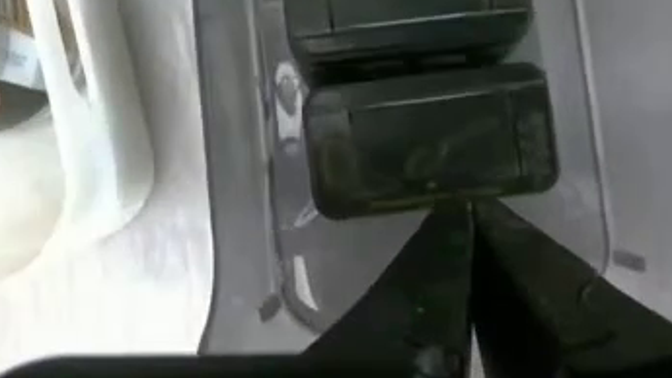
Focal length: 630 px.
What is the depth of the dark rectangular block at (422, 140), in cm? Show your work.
Physical size ≈ 5.6 cm
Edges: (308, 156), (551, 124)
Size in pixels = sqrt((551 - 308)^2 + (156 - 124)^2) = 245 px
Depth = focal length * physical size / size in pixels = 630 * 5.6 / 245 = 14.4 cm
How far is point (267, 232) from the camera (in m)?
0.22
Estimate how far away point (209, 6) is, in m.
0.23
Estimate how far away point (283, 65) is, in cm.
22.9
